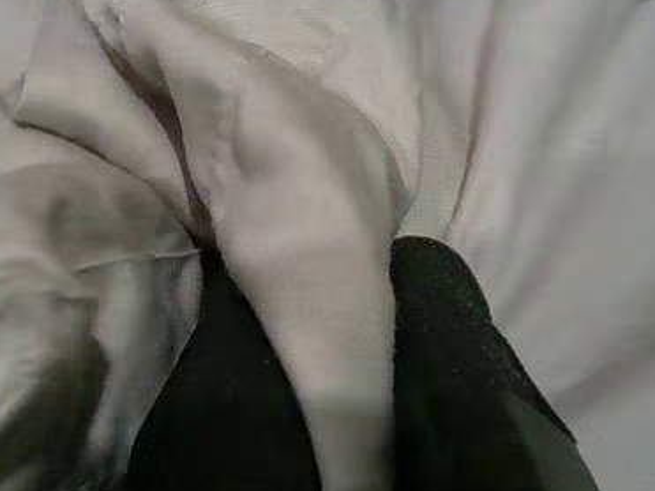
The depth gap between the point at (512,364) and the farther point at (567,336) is 4.0 centimeters.
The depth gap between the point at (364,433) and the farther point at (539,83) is 5.3 centimeters.
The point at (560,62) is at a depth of 11.7 centimeters.
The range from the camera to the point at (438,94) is 11.5 centimeters.
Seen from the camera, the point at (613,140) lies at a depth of 11.6 centimeters.
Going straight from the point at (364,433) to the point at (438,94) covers 6.8 centimeters.
